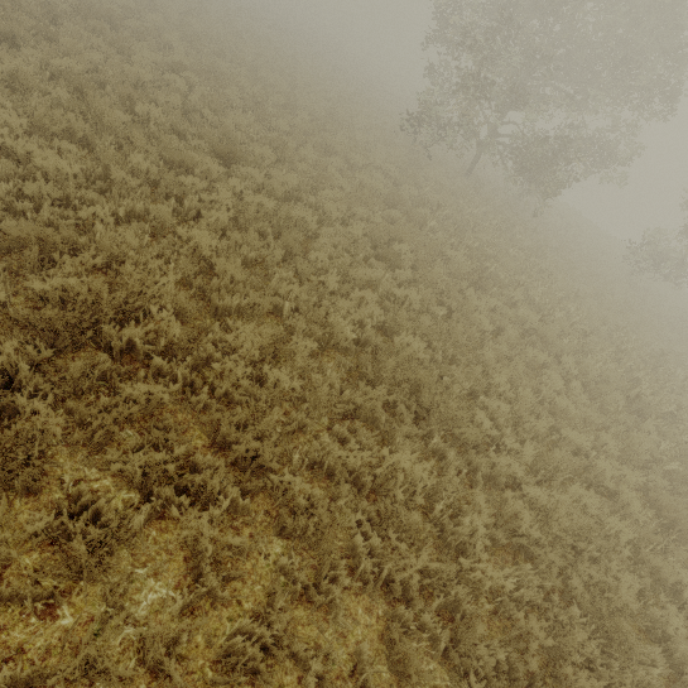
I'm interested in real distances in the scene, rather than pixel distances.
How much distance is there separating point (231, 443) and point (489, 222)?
1404 centimetres

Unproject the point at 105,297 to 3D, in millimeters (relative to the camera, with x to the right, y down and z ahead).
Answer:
(-2688, -540, 4708)

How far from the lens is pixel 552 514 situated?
17.9ft

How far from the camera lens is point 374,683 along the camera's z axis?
3.68 m

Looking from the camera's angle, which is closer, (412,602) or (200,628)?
(200,628)

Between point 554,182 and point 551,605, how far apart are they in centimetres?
1743

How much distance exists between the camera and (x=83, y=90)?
858 centimetres

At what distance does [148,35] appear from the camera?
1360cm

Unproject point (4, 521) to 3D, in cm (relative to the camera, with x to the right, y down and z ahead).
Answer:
(-272, 142, 344)

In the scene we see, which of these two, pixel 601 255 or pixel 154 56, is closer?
pixel 154 56

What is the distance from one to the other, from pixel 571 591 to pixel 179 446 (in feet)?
16.7

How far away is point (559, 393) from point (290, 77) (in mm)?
19422

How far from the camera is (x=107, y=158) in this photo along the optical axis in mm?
7032

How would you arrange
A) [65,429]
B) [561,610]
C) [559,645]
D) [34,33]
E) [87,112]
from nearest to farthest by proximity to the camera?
[65,429] < [559,645] < [561,610] < [87,112] < [34,33]

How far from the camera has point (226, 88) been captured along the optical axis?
13423mm

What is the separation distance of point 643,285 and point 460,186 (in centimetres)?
1279

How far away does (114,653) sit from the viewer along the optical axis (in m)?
3.16

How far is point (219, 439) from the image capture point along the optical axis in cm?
460

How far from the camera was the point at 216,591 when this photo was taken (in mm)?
3502

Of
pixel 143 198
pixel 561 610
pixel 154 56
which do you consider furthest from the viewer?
pixel 154 56

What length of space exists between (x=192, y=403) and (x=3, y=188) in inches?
160

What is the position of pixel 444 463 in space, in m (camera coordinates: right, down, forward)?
(1.47, 1.72, 5.80)

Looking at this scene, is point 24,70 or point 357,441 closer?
point 357,441
